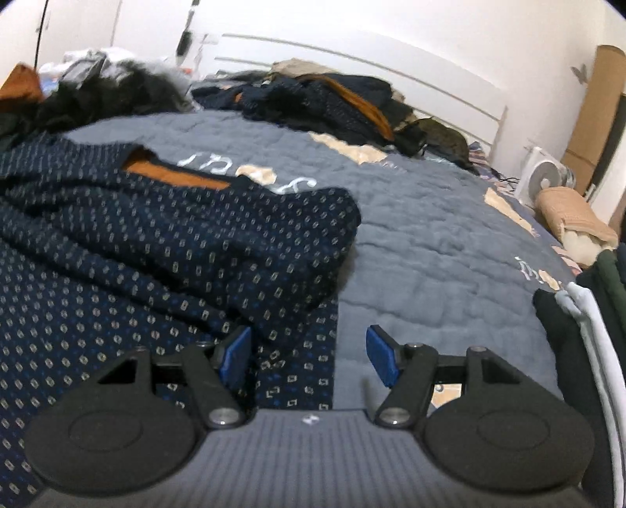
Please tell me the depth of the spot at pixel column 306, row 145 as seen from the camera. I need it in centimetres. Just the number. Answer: 59.4
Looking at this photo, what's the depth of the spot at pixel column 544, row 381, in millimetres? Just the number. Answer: 206
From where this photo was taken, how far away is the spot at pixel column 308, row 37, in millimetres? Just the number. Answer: 1269
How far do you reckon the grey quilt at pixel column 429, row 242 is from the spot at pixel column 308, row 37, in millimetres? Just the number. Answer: 1536
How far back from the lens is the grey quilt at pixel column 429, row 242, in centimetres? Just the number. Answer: 36.2
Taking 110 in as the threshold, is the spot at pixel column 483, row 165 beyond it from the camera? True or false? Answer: false
